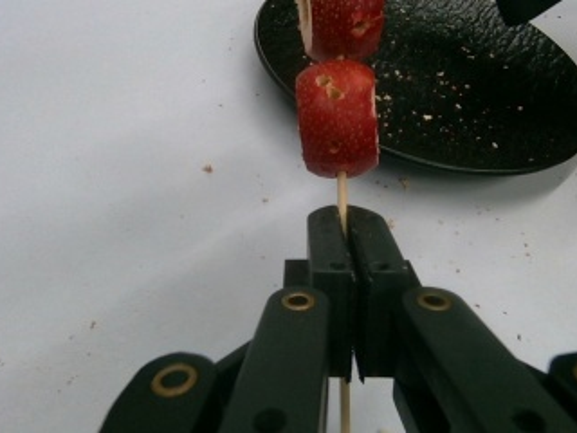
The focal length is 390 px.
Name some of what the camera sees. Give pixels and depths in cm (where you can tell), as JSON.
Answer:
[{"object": "skewer", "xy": [339, 193]}, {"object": "black plate", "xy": [496, 100], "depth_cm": 23.4}]

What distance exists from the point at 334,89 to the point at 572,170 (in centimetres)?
20.6

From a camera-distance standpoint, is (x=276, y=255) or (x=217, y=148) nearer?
(x=276, y=255)

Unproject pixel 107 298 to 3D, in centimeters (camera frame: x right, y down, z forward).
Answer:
(-6.7, 3.0, 14.6)

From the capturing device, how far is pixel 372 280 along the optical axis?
2.96 inches

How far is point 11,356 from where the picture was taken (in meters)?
0.131

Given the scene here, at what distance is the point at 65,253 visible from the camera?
0.155 metres

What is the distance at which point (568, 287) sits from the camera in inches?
6.70

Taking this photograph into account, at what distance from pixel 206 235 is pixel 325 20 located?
103 mm

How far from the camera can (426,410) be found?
0.066 metres

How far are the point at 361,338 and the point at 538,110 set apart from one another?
0.217 metres

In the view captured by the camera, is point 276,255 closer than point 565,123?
Yes

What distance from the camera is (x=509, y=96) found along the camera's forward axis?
0.779ft

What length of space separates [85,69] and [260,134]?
0.355ft

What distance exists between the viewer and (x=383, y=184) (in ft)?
0.641

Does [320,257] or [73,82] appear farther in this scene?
[73,82]

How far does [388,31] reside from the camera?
0.269 metres

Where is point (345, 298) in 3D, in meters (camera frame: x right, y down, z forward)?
(0.011, 0.016, 0.078)
